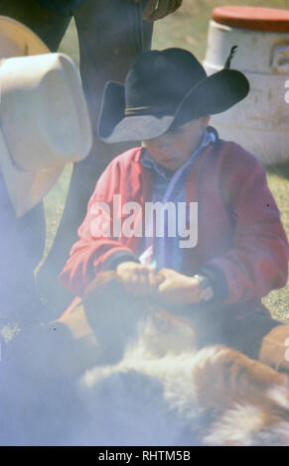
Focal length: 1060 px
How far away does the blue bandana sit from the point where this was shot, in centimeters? 225cm
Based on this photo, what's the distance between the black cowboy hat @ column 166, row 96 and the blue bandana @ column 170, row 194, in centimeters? 21cm
